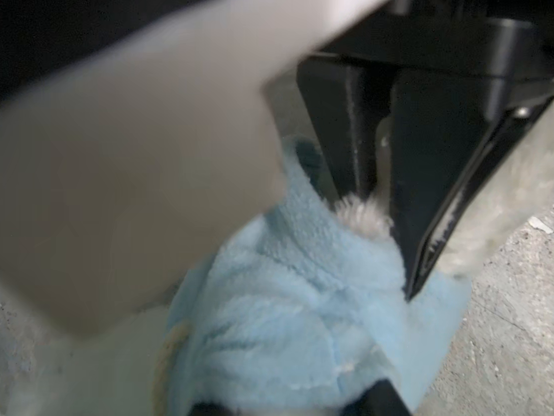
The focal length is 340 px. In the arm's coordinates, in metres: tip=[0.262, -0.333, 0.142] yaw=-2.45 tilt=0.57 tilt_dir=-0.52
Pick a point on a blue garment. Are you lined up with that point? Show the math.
Blue garment: pixel (308, 326)
Going straight down, the gripper lands at: (296, 373)
Offset right in the picture ≈ 0.006 m
Offset up in the picture ≈ 0.016 m
Picture right, in the arm's axes = (cos(yaw), sin(yaw)) = (cos(-2.45), sin(-2.45)) = (-0.770, -0.638)
Picture up, in the arm's axes = (-sin(yaw), cos(yaw)) = (0.638, -0.770)
Move = offset right × picture right + offset up × picture up = 0.006 × (-0.770, -0.638) + 0.016 × (0.638, -0.770) = (0.006, -0.016) m
New position = tip + move = (0.262, -0.333) + (0.006, -0.016) = (0.268, -0.349) m
Length of the move = √(0.006² + (-0.016)²) = 0.017 m
Lined up (within 0.02 m)? 0.017 < 0.02, so yes
